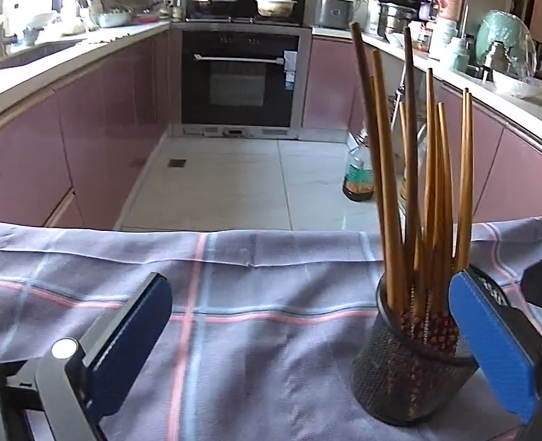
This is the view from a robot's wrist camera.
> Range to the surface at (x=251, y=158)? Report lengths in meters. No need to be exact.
~2.16 meters
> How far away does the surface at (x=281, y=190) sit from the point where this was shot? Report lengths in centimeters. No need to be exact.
~188 centimeters
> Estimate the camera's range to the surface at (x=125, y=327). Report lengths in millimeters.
~85 millimeters
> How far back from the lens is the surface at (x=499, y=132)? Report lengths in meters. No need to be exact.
~0.81 meters
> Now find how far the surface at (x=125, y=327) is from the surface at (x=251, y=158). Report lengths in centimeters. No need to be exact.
~211 centimeters
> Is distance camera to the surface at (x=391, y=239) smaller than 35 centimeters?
yes
